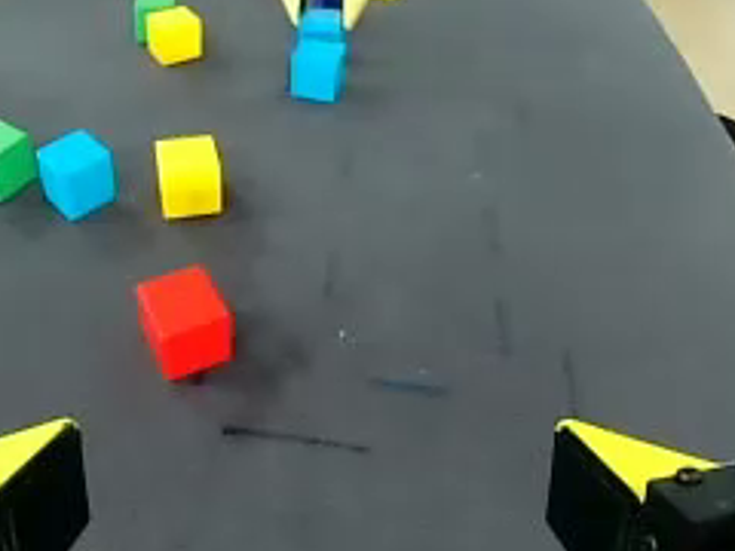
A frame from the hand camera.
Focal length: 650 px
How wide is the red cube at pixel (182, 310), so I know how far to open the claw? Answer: about 1.3 in
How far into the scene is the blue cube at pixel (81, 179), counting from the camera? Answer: about 12.2 in
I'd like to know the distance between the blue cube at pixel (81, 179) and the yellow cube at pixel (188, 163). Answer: about 2.2 in
